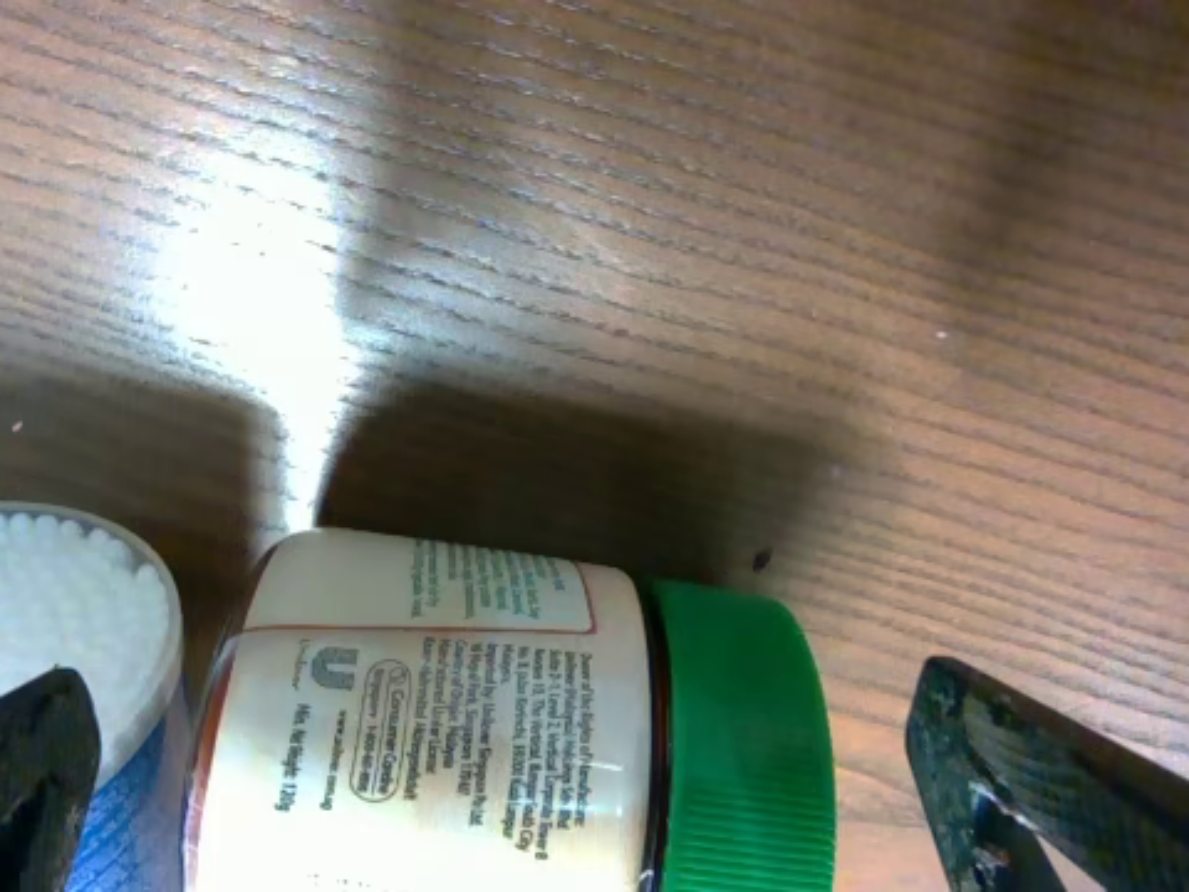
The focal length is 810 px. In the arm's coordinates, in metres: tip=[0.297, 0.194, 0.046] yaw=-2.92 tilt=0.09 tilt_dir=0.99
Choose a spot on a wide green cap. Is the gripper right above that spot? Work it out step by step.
Wide green cap: pixel (751, 813)
Spot straight below the gripper: (491, 682)
Gap right in the picture ≈ 0.033 m
Gap up in the picture ≈ -0.014 m
Picture right, in the arm's axes = (cos(yaw), sin(yaw)) = (cos(-2.92), sin(-2.92)) = (-0.976, -0.220)
Picture up, in the arm's axes = (-sin(yaw), cos(yaw)) = (0.220, -0.976)
Move = gap right · picture right + gap up · picture up = 0.033 · (-0.976, -0.220) + (-0.014) · (0.220, -0.976) = (-0.035, 0.006) m
New position = tip + move = (0.297, 0.194) + (-0.035, 0.006) = (0.262, 0.200) m
Distance to move = √((-0.035)² + 0.006²) = 0.036 m
Lined up (within 0.02 m)? 0.036 ≥ 0.02, so no
